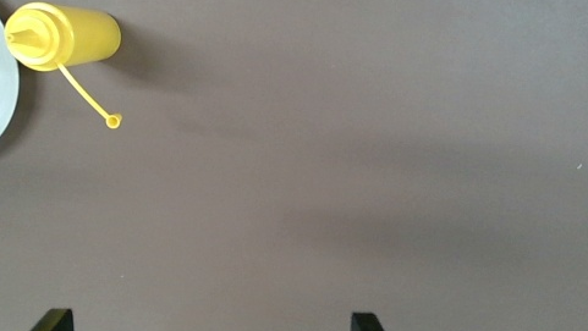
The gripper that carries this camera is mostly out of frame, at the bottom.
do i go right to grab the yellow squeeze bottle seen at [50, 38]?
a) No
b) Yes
a
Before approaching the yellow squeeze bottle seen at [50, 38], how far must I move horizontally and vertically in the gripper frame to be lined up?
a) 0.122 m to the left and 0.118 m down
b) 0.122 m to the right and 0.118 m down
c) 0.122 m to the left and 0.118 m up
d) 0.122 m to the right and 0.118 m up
c
